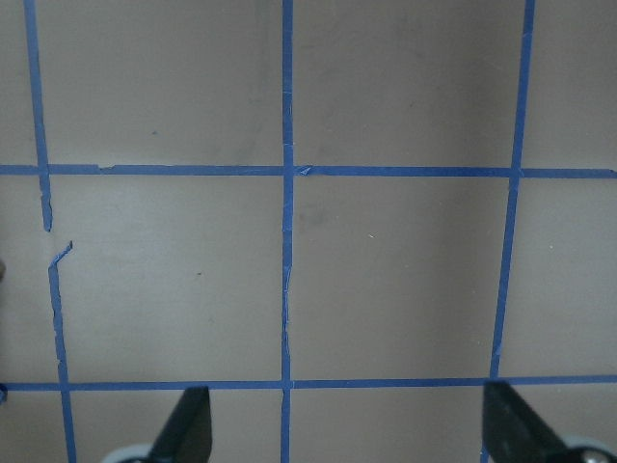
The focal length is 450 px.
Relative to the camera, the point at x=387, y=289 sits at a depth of 0.48 m.
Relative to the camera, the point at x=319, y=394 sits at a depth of 0.50 m.
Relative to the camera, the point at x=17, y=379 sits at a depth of 0.48 m.
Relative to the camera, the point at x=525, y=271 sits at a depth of 0.49 m.
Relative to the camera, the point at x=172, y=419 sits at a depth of 0.12 m.
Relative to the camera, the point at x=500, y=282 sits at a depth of 0.49 m.
